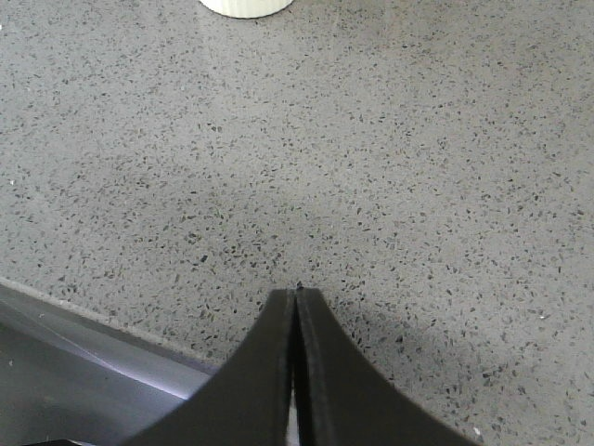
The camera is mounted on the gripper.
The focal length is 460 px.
depth reading for the spot at pixel <521, 363>	20 cm
more remote of the spot at pixel <496, 195> and the spot at pixel <549, 18>	The spot at pixel <549, 18>
Euclidean the spot at pixel <362, 213>–the spot at pixel <96, 320>	14 cm
